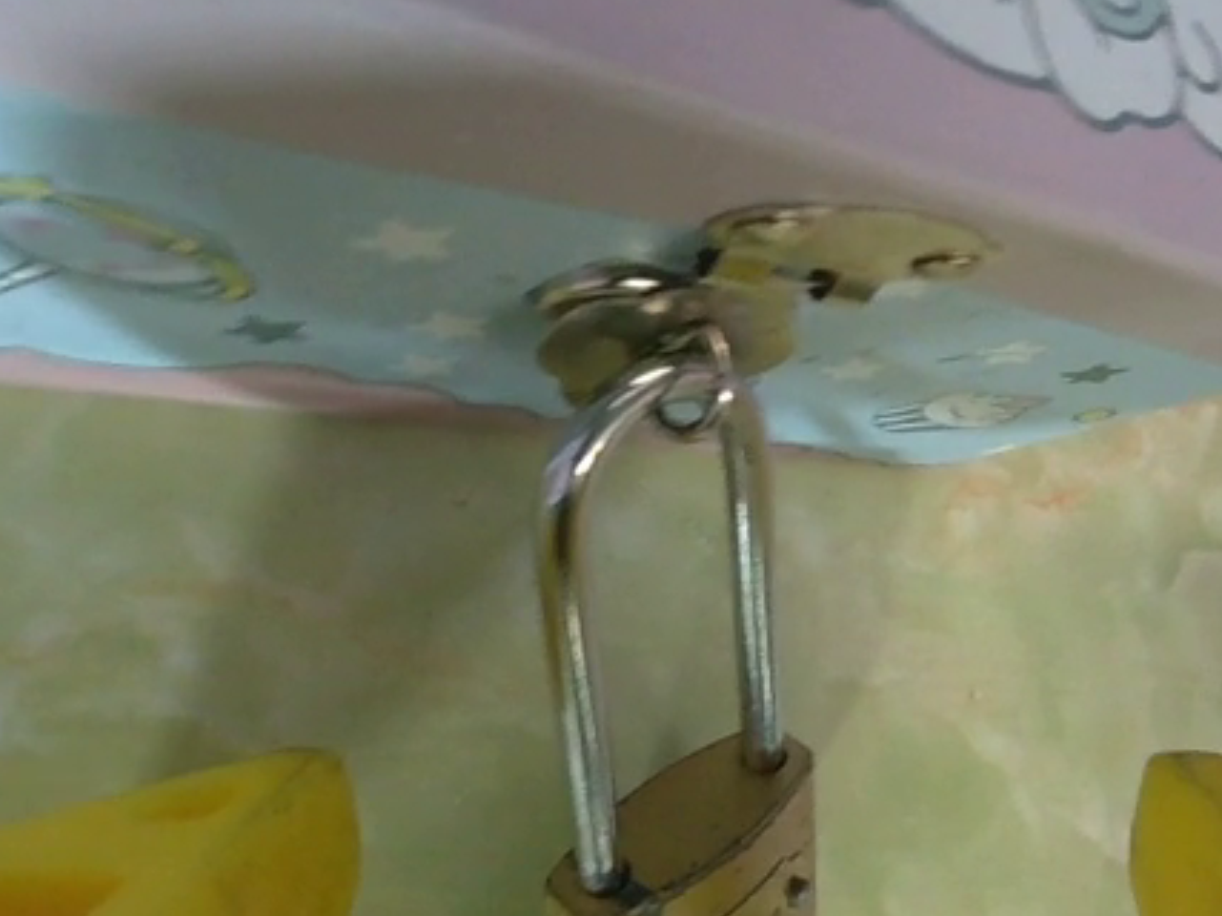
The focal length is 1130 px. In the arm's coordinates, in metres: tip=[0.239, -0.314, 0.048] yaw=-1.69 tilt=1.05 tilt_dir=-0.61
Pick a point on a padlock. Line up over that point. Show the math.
Padlock: at (682, 905)
Going straight down, the gripper lands at: (539, 752)
Offset right in the image ≈ 0.004 m
Offset up in the image ≈ -0.014 m
Image right, in the arm's axes = (cos(yaw), sin(yaw)) = (cos(-1.69), sin(-1.69)) = (-0.119, -0.993)
Image up, in the arm's axes = (-sin(yaw), cos(yaw)) = (0.993, -0.119)
Move = offset right · image right + offset up · image up = 0.004 · (-0.119, -0.993) + (-0.014) · (0.993, -0.119) = (-0.014, -0.002) m
Target = tip + move = (0.239, -0.314) + (-0.014, -0.002) = (0.225, -0.316) m
Distance to move = √((-0.014)² + (-0.002)²) = 0.014 m
Lined up to begin with (within 0.02 m)? 0.014 < 0.02, so yes
